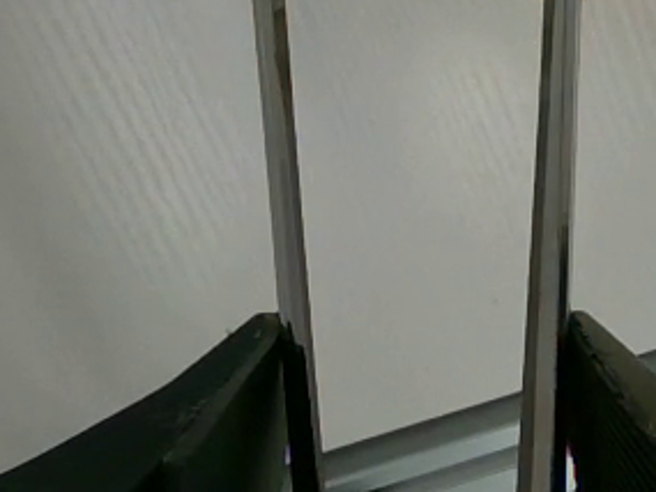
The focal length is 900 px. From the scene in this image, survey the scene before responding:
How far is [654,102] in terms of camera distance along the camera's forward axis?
10.97 inches

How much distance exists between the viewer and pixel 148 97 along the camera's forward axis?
0.959ft

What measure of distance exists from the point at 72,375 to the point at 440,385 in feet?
0.447

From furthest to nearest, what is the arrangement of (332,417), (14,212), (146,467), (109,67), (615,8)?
(332,417), (14,212), (109,67), (615,8), (146,467)

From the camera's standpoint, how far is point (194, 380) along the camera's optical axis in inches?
4.49

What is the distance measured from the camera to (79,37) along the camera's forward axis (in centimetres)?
28.5

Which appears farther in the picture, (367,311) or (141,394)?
(141,394)

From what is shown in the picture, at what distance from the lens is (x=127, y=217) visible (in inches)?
12.29

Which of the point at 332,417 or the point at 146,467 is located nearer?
the point at 146,467

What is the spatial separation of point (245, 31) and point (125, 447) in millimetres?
206

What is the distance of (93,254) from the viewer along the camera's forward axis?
1.049 ft

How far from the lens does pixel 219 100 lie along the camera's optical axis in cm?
29.1

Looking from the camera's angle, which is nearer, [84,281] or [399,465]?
[84,281]

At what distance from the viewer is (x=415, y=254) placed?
31.0 cm

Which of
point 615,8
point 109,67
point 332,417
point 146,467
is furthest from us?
point 332,417

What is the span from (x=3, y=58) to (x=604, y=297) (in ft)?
0.705

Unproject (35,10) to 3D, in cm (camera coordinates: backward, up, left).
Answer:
(-28.2, 7.3, 8.9)

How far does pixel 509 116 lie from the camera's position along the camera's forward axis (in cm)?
28.5

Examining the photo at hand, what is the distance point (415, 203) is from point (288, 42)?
0.222 ft

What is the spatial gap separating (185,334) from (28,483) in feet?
0.822

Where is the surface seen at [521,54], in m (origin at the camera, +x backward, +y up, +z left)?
(-0.276, 0.060, -0.061)

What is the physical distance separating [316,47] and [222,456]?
0.649 feet

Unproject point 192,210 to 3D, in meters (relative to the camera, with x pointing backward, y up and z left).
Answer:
(-0.309, 0.012, 0.045)
